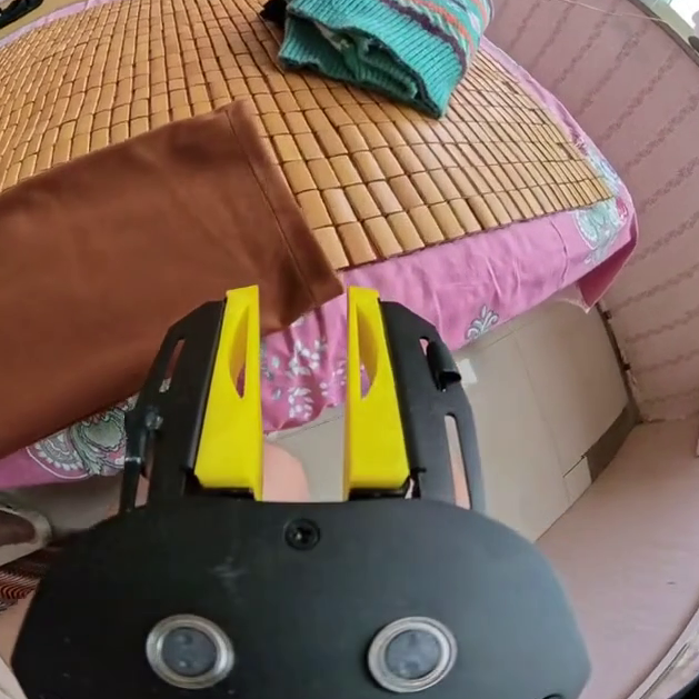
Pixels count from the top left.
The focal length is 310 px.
How far does the spot at pixel (73, 110) lie from the point of view of this shot? 7.2 in
The spot at pixel (576, 335) or the spot at pixel (540, 507): which one is farther away from the camera? the spot at pixel (576, 335)
How far is the spot at pixel (75, 226) from where the picture was taken? 6.3 in
How far does the camera sit from the spot at pixel (322, 466)? 24.6 in
